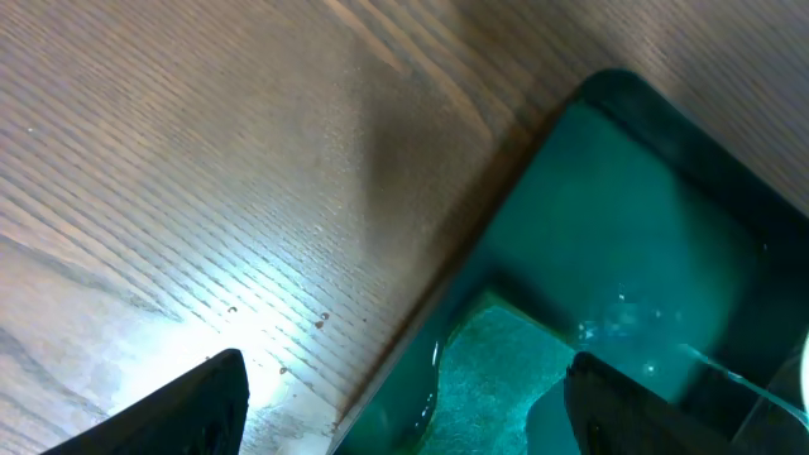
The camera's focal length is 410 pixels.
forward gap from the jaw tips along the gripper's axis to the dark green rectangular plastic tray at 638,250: 15 cm
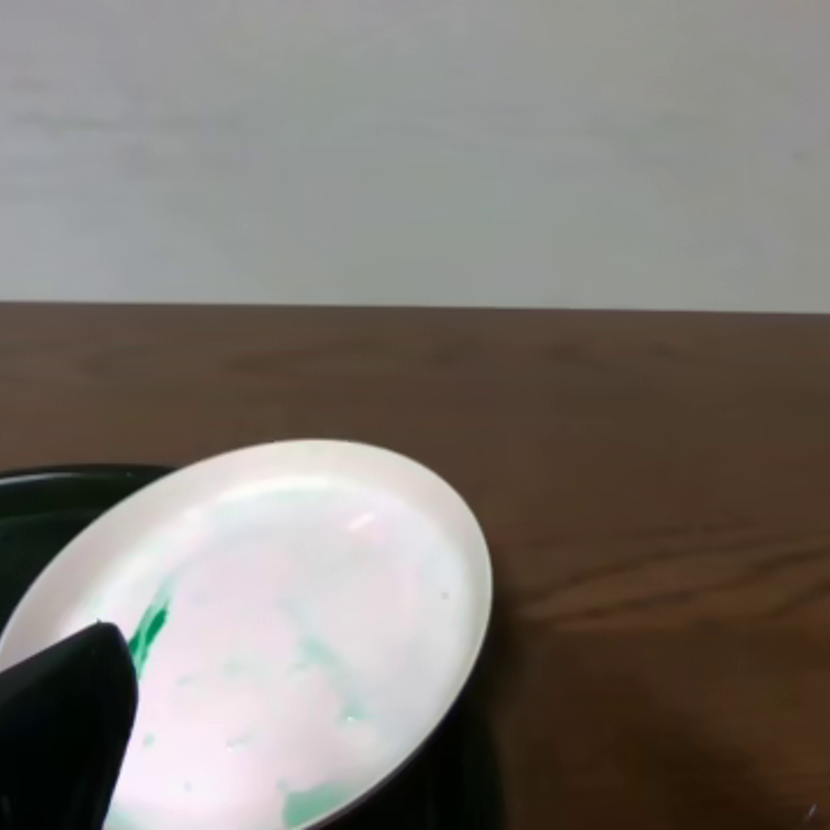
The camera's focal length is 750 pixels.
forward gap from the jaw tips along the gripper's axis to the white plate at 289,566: 18 cm
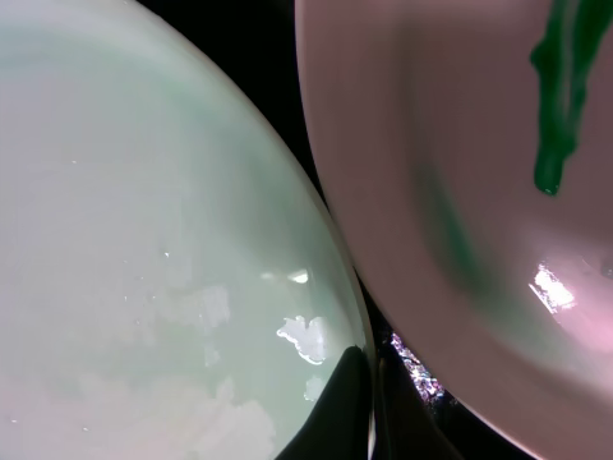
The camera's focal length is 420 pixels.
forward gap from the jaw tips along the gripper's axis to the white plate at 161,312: 2 cm
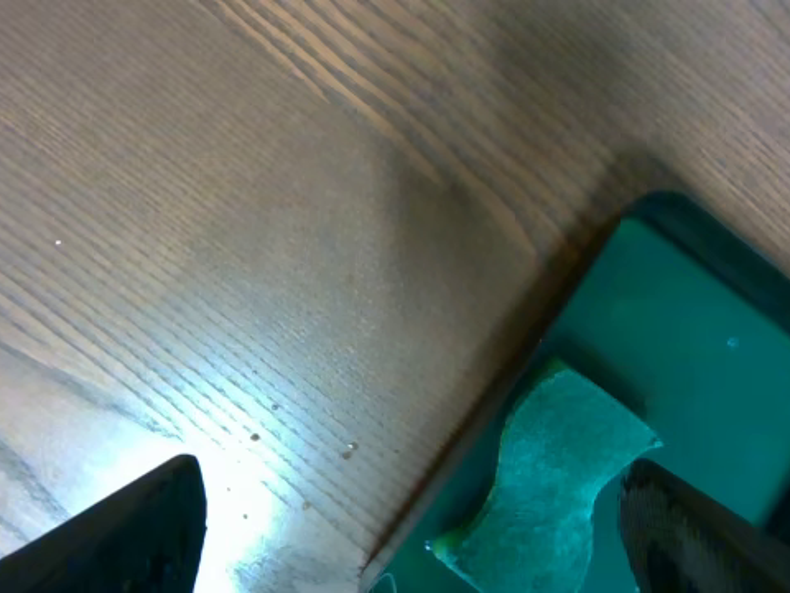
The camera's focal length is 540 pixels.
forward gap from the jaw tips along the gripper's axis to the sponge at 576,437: 13 cm
